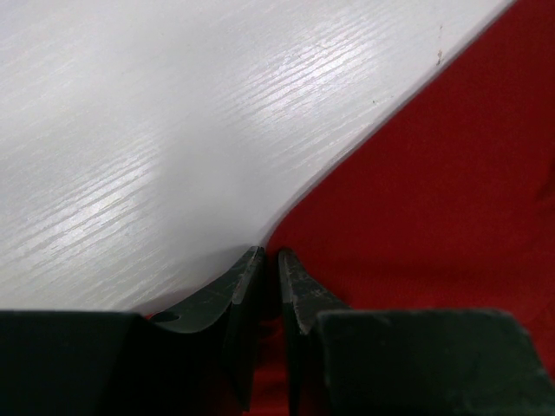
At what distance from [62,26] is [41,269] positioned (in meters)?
0.086

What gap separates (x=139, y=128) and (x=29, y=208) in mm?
48

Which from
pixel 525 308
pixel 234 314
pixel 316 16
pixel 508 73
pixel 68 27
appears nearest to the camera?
pixel 234 314

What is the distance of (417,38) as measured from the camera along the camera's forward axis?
5.66 inches

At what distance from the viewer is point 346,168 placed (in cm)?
14.6

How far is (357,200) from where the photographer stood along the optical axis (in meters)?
0.149

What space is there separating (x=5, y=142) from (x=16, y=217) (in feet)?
0.085

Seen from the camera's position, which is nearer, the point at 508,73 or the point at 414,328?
the point at 414,328

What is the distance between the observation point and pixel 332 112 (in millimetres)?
142

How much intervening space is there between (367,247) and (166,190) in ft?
0.295

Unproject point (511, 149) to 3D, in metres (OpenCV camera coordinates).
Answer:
(0.112, -0.031, 0.162)

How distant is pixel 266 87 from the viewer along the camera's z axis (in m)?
0.134

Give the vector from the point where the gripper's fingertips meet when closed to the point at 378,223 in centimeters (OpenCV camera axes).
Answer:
(5.0, -1.2, 0.4)

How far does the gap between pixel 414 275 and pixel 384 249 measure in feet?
0.071

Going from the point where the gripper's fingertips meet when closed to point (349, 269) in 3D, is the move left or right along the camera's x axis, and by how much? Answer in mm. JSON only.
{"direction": "right", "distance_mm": 37}

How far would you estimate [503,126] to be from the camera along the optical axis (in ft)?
0.522

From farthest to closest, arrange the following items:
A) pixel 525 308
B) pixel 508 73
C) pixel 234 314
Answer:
pixel 525 308 > pixel 508 73 > pixel 234 314

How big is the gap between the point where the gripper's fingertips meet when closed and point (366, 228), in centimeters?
4.6

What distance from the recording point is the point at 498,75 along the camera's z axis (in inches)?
6.01

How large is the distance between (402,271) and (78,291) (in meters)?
0.140

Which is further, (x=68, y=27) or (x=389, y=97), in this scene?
(x=389, y=97)

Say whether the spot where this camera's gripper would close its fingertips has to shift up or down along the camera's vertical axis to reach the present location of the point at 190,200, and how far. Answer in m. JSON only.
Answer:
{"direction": "up", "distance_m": 0.021}

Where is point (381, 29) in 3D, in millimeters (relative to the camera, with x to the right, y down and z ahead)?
(42, -76, 140)

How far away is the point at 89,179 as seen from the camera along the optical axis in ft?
0.406

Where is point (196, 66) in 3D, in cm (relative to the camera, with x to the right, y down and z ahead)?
(-3.1, -5.5, 12.6)

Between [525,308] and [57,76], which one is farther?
[525,308]

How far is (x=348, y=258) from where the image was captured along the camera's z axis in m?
0.152
